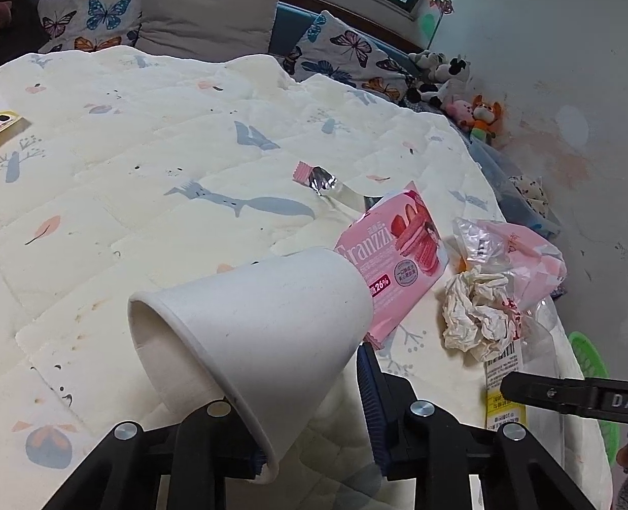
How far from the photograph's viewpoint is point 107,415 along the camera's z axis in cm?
9.7

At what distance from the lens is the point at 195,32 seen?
38.41 inches

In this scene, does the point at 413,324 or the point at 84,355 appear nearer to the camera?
the point at 84,355

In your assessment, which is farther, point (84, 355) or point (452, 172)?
point (452, 172)

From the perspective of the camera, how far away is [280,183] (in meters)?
0.235

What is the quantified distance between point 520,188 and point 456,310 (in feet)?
3.323

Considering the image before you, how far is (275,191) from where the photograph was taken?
0.226 meters

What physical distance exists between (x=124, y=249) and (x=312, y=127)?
24.2 cm

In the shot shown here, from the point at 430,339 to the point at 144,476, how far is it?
18.7cm

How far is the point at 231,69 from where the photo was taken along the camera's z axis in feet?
1.160

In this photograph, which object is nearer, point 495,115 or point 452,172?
point 452,172

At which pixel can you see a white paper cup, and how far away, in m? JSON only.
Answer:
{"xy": [256, 324], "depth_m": 0.084}

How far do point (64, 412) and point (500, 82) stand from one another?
5.781 feet

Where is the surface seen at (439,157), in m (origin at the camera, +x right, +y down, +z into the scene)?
(0.191, -0.152, 0.436)

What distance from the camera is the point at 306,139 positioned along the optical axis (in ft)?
0.978

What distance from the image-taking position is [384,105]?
1.490 feet

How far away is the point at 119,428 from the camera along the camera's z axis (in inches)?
2.40

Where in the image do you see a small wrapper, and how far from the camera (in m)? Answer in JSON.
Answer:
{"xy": [317, 179], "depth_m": 0.244}

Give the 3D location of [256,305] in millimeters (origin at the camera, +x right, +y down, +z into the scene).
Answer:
(-17, 14, 89)
